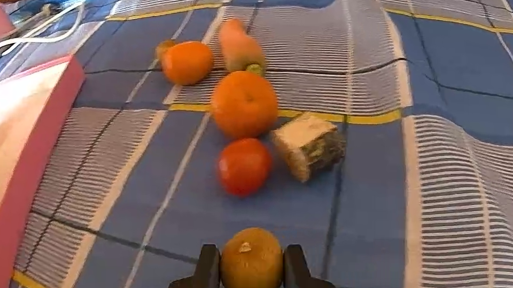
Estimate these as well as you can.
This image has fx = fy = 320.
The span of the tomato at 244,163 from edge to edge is 2.8 cm.
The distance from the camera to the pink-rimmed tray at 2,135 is 25.1 cm.
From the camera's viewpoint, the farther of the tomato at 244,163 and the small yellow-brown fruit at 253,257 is the tomato.
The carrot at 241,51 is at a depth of 21.6 cm.
